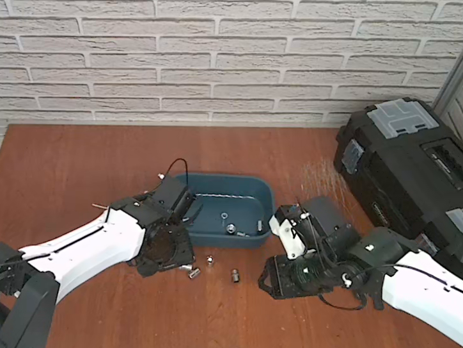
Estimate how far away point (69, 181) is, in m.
1.119
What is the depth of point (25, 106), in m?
1.233
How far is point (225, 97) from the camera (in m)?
1.212
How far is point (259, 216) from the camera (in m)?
1.044
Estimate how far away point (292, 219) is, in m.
0.656
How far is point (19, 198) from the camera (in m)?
1.089
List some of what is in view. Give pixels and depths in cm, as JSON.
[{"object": "black grey toolbox", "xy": [406, 170], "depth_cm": 93.0}]
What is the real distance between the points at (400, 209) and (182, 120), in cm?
58.9
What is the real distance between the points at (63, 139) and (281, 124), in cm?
58.0
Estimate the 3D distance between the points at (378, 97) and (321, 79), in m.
0.161
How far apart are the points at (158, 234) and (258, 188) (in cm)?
41.2
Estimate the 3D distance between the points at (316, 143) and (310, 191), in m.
0.162
